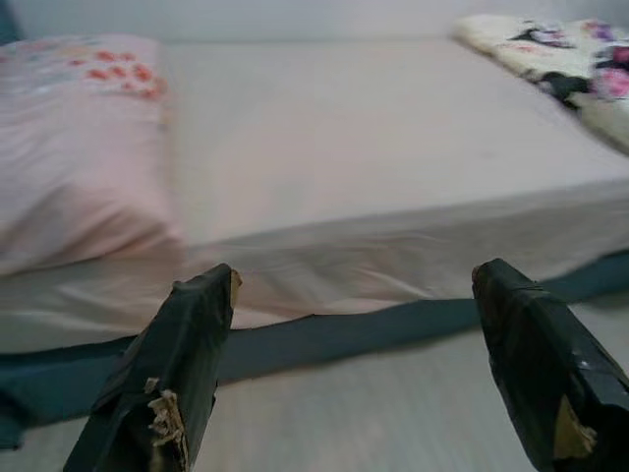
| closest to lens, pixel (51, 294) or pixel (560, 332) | Pixel (560, 332) |
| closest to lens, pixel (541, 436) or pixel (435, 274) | Pixel (541, 436) |
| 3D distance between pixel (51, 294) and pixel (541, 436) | 64.6 centimetres |
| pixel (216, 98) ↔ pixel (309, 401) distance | 69.5 centimetres |
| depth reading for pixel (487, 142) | 84.6 centimetres |
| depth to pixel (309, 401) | 85.4 centimetres |
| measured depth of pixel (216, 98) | 90.4 centimetres |
